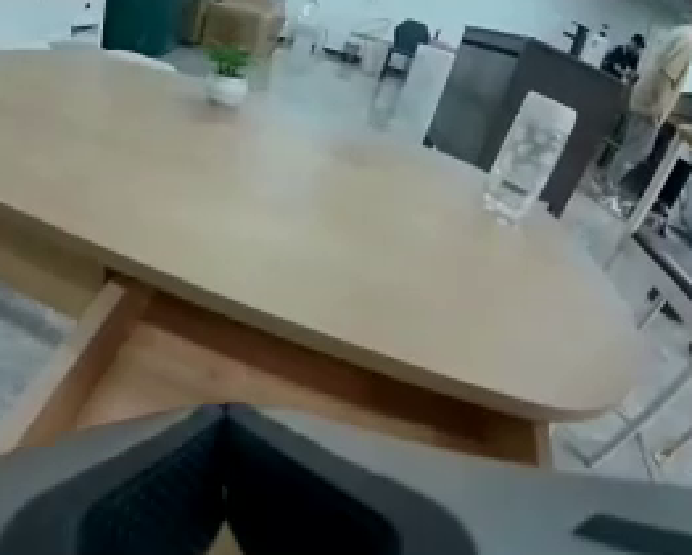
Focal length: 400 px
[request] what is distance of pixel (394, 397) to the camera
Give it in centimeters. Just the number.
[reply] 34.5
[request] Tell me whether pixel (532, 144) is closer to the camera than pixel (151, 167). (yes/no)
[reply] no
[request] Estimate depth: the drawer @ (173, 371). Give it in centimeters. Just the number.
[reply] 28.4
[request] Which of pixel (106, 218) or pixel (246, 170) is the shorter distance from the camera?
[reply] pixel (106, 218)
